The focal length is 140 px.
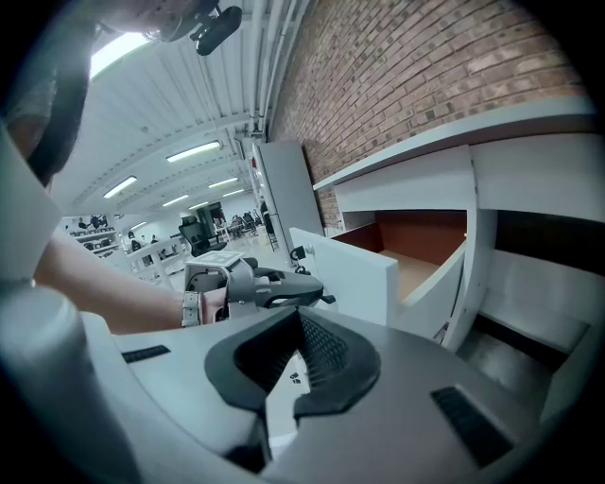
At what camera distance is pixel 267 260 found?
91.07 inches

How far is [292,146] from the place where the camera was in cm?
154.0

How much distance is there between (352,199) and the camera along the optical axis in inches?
13.23

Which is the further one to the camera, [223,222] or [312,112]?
[223,222]

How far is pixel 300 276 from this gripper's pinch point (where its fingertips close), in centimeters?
10.6

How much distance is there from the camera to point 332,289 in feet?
0.595

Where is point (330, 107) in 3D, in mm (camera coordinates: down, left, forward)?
(-1073, -258, 920)

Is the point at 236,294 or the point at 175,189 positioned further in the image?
the point at 175,189

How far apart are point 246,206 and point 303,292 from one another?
4625 mm

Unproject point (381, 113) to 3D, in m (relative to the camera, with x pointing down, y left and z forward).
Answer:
(-0.693, -0.461, 0.583)

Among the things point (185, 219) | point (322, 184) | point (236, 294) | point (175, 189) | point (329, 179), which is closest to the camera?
point (236, 294)

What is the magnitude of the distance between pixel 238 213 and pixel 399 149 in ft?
15.575

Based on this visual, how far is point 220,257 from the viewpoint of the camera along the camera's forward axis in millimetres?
187

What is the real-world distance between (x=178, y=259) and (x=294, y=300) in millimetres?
1838

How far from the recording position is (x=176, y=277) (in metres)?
2.807

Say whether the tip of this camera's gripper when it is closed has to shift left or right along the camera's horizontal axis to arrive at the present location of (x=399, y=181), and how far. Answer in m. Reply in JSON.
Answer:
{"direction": "right", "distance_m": 0.173}

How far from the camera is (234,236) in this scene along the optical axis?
4325mm

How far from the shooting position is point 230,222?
429.7 cm

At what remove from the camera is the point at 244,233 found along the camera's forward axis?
4316 mm

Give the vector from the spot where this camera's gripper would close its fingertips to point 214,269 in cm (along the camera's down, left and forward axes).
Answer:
(-1.2, 10.0, 5.5)

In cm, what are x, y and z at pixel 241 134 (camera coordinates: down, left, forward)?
(-249.0, 139.1, 288.3)

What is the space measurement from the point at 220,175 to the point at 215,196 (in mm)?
678

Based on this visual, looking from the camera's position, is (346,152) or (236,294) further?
(346,152)

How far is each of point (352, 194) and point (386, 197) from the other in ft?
0.335

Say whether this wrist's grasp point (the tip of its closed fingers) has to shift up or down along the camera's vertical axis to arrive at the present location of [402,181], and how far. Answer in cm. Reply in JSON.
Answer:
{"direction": "up", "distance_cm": 14.4}

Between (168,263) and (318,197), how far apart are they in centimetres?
191.4

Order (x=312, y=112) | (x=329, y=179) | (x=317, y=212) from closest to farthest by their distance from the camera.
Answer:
(x=329, y=179) → (x=312, y=112) → (x=317, y=212)
